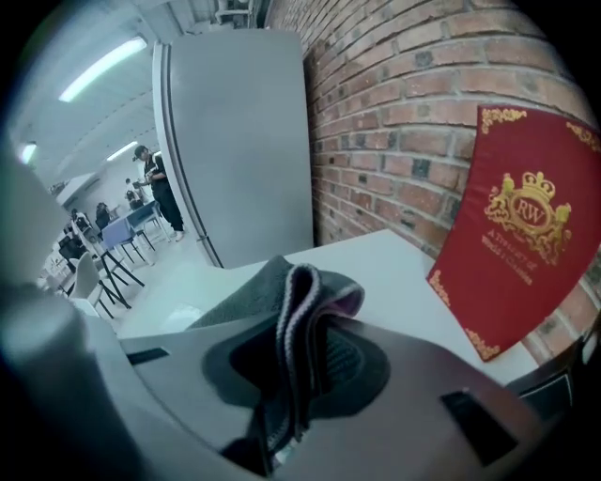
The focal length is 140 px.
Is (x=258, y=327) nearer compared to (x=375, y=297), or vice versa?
(x=258, y=327)

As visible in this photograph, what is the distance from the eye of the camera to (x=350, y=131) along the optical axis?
0.369 m

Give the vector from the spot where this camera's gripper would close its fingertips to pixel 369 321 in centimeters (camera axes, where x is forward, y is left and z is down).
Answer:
(6.1, -9.8, 5.6)

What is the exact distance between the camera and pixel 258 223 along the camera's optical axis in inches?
23.87

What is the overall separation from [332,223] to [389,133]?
442 mm

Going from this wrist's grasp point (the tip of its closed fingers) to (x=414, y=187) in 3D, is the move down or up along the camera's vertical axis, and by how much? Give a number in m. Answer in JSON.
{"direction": "up", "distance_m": 0.173}

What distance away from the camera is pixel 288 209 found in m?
0.634

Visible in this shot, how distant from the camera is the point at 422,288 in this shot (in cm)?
19.4

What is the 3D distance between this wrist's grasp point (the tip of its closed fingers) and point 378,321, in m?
0.138

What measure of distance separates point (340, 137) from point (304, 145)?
0.153 metres

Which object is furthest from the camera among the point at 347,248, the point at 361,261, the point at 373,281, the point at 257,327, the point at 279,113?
the point at 279,113

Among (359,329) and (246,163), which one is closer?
(359,329)

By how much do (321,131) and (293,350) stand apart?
70.3 centimetres

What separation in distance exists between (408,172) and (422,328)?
1.005 feet

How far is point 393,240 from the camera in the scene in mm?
318

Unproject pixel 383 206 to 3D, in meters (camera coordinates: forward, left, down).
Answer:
(0.356, -0.225, -0.099)

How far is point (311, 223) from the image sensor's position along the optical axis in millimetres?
720

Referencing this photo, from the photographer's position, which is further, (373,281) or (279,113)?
(279,113)

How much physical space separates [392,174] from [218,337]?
1.375ft

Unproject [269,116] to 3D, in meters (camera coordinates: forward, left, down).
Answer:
(0.408, 0.118, -0.458)

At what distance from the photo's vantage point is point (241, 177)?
485mm

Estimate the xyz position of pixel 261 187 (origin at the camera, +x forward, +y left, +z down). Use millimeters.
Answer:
(536, 165, -219)

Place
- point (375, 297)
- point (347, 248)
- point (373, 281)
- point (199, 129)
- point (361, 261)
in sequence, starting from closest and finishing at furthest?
point (375, 297) < point (373, 281) < point (361, 261) < point (347, 248) < point (199, 129)

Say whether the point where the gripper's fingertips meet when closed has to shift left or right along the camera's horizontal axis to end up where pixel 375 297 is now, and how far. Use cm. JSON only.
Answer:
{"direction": "right", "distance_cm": 12.0}

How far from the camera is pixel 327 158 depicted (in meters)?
0.545

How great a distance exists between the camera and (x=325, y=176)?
60.4 centimetres

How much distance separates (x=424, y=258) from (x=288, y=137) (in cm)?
58.8
